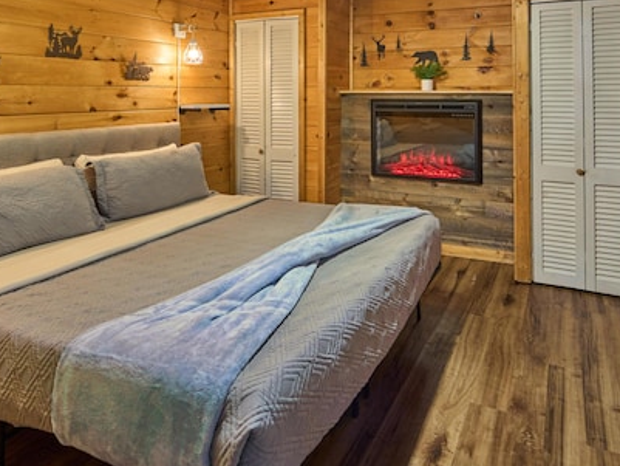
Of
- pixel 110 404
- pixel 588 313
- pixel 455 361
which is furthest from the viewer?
pixel 588 313

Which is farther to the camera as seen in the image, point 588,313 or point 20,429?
point 588,313

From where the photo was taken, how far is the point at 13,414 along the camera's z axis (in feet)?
5.88

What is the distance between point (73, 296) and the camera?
2057 millimetres

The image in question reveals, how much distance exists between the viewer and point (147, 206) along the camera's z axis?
344 cm

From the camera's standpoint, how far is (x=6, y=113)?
3.16m

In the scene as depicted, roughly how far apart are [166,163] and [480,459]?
259cm

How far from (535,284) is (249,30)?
3.21 metres

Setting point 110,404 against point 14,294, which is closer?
point 110,404

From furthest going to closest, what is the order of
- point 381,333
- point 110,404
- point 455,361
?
1. point 455,361
2. point 381,333
3. point 110,404

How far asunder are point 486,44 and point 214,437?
4.06 m

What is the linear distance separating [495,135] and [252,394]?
3.55 m

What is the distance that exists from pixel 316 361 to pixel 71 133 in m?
2.54

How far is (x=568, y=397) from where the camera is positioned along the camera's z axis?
97.5 inches

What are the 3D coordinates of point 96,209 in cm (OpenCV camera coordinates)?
(-122, -14, 319)

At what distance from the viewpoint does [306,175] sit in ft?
15.7

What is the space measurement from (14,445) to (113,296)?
29.7 inches

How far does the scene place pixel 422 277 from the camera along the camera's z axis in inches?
107

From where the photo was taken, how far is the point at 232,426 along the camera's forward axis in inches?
53.2

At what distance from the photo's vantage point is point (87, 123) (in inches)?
144

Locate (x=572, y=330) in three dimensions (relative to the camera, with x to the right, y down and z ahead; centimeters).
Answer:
(155, 57, 317)

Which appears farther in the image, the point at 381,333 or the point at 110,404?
the point at 381,333

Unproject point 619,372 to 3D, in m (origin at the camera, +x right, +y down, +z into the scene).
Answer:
(1.54, 0.69, 2.68)
